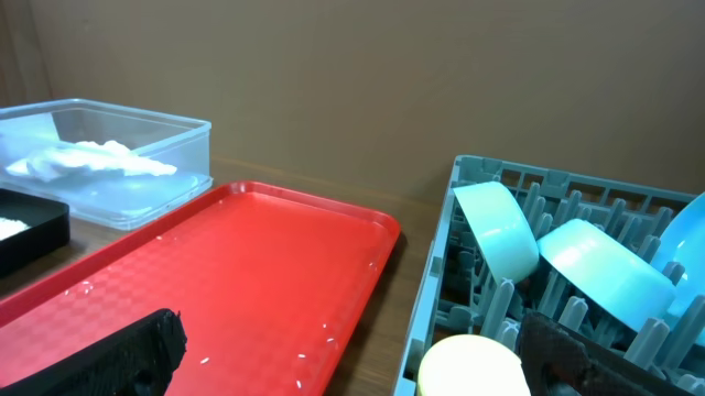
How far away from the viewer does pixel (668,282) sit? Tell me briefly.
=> Depth: 11.3 inches.
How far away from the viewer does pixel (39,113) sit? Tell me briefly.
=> Depth: 23.8 inches.
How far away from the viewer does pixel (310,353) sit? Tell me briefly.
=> Depth: 12.4 inches.
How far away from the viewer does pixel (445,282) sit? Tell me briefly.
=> Depth: 16.5 inches.
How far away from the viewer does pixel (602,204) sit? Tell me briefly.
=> Depth: 20.6 inches.
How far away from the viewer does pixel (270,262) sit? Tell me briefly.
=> Depth: 17.0 inches.
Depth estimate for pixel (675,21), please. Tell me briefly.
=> 17.0 inches.
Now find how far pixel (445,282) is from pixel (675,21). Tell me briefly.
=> It comes to 16.7 inches.
